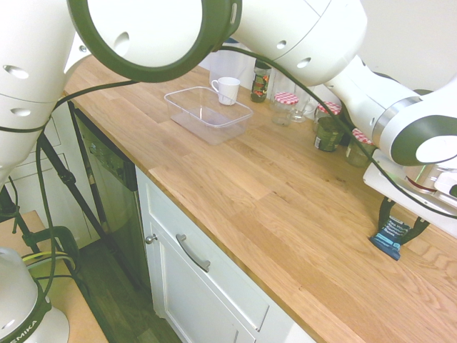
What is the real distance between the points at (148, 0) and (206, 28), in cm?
4.0
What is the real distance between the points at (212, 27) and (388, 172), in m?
0.484
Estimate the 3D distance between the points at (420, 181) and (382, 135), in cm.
13.2
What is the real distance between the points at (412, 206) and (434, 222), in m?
0.042
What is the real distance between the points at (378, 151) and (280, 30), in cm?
40.3
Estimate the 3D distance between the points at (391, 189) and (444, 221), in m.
0.097
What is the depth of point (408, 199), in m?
0.520
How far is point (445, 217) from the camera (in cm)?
47.5
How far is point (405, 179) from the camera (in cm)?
51.5
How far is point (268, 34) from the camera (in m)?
0.257
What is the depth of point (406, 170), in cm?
48.7
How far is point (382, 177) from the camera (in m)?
0.549
